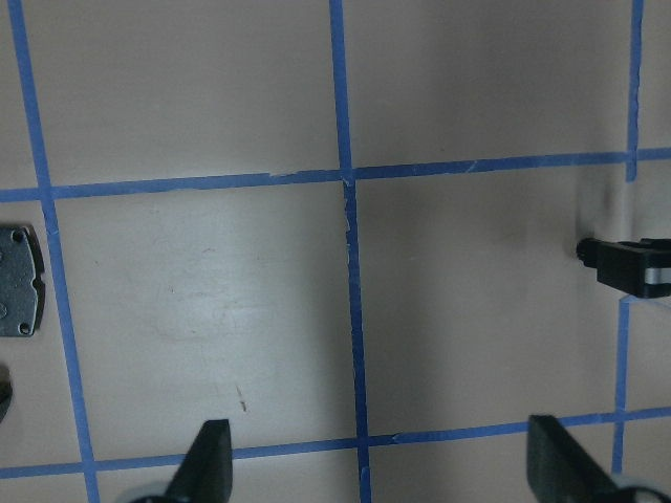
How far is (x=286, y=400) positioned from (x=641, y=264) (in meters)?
0.295

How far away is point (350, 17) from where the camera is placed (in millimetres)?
377

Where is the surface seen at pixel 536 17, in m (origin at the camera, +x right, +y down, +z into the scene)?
(0.158, -0.188, 0.387)

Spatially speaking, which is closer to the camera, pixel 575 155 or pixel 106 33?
pixel 106 33

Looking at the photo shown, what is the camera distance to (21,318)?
38.9cm

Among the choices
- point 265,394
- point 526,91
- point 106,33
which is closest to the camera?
point 106,33

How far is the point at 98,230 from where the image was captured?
0.391 m

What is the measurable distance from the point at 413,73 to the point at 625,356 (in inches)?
12.52

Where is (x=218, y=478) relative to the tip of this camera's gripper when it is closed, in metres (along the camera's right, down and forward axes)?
(-0.045, 0.003, -0.029)

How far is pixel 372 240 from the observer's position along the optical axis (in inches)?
16.11

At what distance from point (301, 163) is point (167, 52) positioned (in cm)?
13.2

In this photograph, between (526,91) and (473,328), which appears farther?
(473,328)

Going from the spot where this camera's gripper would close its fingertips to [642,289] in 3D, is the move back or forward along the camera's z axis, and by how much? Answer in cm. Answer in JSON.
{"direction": "forward", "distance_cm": 16.4}

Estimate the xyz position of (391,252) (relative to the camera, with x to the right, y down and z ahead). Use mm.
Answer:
(45, -1, 412)

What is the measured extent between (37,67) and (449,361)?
409mm

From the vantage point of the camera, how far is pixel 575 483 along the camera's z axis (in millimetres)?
115

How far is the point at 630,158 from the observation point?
41.2 cm

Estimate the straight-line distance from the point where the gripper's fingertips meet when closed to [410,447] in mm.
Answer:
315

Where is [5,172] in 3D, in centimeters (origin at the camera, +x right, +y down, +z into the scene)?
(-26.0, -6.3, 37.9)

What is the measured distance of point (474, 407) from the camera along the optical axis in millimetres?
443

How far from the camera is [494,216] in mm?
413

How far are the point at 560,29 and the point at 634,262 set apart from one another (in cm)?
19.7

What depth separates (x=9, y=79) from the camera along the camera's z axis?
367 mm

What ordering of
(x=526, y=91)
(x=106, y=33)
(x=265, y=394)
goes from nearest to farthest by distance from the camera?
(x=106, y=33) < (x=526, y=91) < (x=265, y=394)

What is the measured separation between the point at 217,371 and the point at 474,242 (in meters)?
0.247

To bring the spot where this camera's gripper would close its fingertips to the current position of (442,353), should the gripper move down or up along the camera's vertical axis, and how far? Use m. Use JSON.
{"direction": "down", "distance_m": 0.032}
